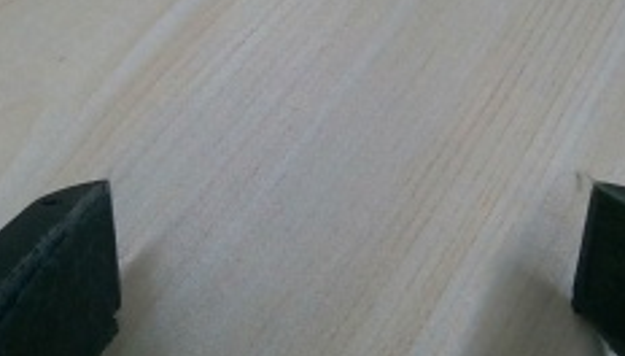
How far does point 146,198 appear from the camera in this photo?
0.111 m

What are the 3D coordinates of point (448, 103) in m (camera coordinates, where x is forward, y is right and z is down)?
(0.124, 0.028, -0.016)

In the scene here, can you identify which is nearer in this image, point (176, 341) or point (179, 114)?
point (176, 341)

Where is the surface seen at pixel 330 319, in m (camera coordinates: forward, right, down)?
(0.101, 0.003, 0.024)

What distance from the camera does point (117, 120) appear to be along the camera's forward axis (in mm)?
119

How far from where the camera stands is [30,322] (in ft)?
0.212

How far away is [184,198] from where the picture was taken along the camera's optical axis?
0.366ft

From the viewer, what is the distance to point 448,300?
0.340 feet

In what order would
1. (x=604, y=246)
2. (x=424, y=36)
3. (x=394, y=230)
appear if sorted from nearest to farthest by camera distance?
(x=604, y=246) < (x=394, y=230) < (x=424, y=36)

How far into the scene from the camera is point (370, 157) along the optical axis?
0.383ft

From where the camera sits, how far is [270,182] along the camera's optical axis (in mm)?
114

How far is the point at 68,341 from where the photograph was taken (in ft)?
0.239

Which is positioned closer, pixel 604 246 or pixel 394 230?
pixel 604 246

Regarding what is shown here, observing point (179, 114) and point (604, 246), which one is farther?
point (179, 114)

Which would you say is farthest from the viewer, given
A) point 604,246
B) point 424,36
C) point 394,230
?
point 424,36

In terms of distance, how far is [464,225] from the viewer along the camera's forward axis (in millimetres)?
111

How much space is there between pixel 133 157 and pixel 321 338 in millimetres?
51

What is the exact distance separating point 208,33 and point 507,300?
84mm

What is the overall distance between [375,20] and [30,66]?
0.253 feet

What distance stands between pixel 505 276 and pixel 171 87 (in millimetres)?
77

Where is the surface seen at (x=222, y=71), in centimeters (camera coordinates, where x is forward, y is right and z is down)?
(12.6, -2.0, -2.3)

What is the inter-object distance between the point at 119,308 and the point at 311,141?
0.048 metres

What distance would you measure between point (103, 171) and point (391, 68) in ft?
0.209
